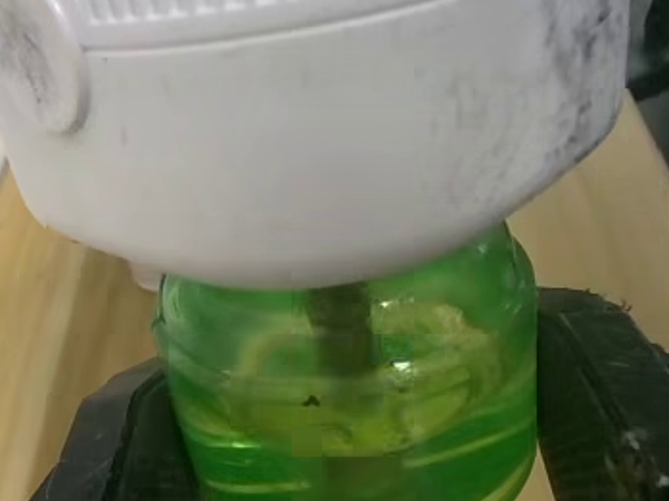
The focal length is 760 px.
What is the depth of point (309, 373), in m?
0.073
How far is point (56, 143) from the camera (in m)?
0.062
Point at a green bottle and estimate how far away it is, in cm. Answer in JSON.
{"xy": [357, 417], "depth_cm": 7.4}
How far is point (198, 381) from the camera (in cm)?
7.8
